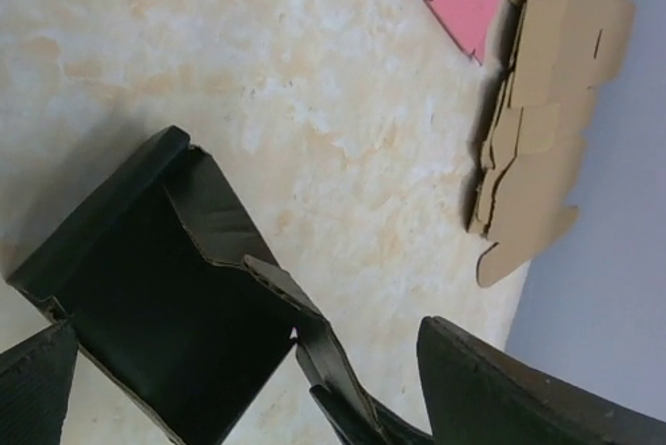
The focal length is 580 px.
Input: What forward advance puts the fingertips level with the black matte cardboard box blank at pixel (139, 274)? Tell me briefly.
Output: Still 6.7 centimeters.
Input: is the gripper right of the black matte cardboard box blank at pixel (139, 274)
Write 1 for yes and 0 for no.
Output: 1
